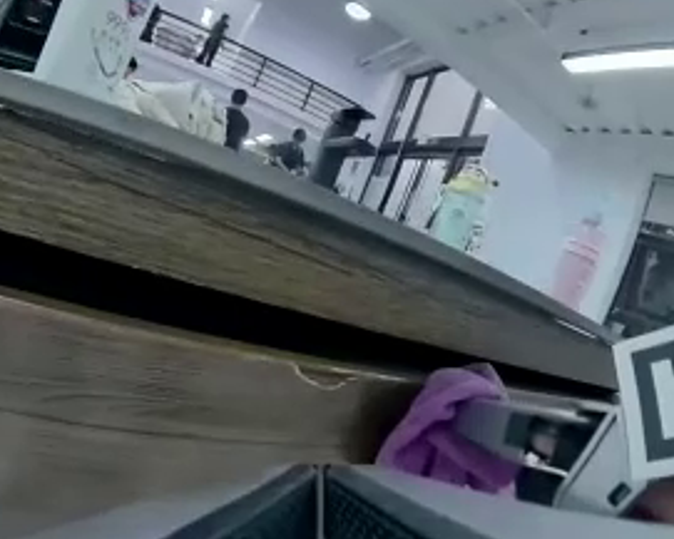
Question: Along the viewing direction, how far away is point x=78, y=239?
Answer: Roughly 14.2 cm.

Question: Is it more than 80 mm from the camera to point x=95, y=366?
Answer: yep

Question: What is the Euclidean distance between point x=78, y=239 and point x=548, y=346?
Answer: Estimated: 36.9 cm.

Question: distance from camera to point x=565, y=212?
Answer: The depth is 390.1 cm.

